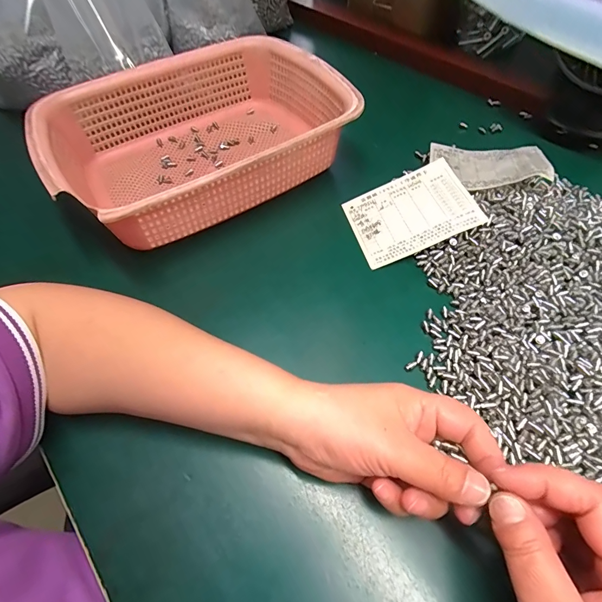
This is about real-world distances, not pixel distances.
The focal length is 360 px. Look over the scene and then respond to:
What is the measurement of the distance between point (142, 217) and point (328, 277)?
16.8 centimetres

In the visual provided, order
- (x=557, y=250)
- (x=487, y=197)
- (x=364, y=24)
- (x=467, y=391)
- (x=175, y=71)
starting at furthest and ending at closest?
(x=364, y=24) > (x=175, y=71) > (x=487, y=197) > (x=557, y=250) > (x=467, y=391)

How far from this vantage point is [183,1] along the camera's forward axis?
481 mm

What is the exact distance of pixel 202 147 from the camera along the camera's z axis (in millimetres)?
440

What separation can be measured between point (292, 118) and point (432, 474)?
425 millimetres

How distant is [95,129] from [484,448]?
51.0 centimetres

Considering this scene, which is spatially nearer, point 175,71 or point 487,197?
point 487,197

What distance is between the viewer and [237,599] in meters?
0.209

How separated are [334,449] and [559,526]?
0.118 meters

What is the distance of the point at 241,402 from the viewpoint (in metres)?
0.214

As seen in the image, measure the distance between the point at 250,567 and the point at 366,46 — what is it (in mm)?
740

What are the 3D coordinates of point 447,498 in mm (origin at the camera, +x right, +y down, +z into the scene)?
(74, 100, 184)

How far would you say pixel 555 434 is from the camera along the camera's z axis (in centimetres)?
24.2

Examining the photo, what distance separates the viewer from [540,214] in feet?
1.057

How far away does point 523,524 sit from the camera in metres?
0.167

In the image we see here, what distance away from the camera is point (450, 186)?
346mm

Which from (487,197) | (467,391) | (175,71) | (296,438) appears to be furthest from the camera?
(175,71)

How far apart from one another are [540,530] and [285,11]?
28.07 inches

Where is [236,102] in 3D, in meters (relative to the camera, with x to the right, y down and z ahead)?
(-0.083, -0.258, 0.473)

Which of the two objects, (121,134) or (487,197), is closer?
(487,197)

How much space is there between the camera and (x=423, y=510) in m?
0.190

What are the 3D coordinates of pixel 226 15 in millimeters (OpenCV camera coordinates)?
(-95, -365, 466)
